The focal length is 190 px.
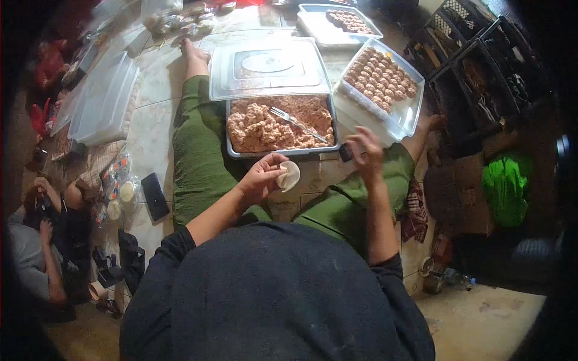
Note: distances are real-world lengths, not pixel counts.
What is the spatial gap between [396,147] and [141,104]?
3.326 ft

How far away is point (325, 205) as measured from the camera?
19.43 inches

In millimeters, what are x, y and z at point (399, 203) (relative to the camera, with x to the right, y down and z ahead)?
(330, 64, 464)

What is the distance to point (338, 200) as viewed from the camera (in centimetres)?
48.9

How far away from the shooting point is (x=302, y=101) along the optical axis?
1.702ft

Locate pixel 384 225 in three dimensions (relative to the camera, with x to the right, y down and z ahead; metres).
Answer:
(0.219, 0.096, 0.359)

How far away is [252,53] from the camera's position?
1.588ft

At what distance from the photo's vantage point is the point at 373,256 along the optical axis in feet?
1.15

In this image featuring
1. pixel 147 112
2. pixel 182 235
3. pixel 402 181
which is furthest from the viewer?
pixel 147 112

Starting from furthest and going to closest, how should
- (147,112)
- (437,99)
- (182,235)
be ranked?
(437,99)
(147,112)
(182,235)

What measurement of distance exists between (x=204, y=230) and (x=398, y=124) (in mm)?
606

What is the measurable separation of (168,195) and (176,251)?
31.9cm

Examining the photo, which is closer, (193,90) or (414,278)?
(193,90)

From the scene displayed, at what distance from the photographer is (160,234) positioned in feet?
1.70

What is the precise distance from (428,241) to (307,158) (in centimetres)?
64.3

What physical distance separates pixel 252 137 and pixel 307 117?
18.3 centimetres

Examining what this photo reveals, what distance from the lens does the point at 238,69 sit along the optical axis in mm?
467

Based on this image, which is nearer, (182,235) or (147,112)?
(182,235)

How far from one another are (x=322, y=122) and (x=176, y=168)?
0.42 metres

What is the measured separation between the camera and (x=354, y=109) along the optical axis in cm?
52.7

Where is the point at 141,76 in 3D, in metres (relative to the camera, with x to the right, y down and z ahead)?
(-0.667, -0.486, 0.554)

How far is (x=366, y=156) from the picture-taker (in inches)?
15.15

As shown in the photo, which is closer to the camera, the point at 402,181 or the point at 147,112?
the point at 402,181
